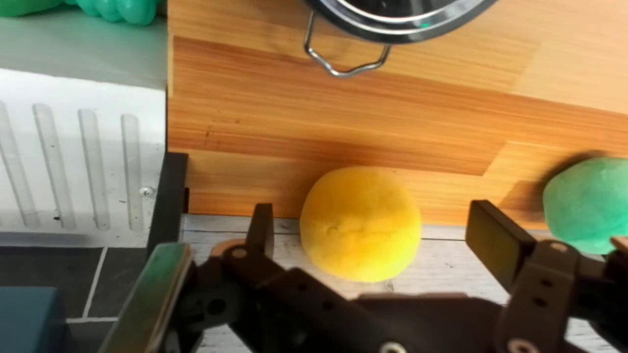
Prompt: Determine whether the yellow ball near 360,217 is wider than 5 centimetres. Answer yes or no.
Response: Yes

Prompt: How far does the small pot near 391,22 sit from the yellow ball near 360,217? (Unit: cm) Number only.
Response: 9.3

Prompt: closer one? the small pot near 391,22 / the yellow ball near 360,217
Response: small pot

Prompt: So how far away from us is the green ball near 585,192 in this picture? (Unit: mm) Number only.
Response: 216

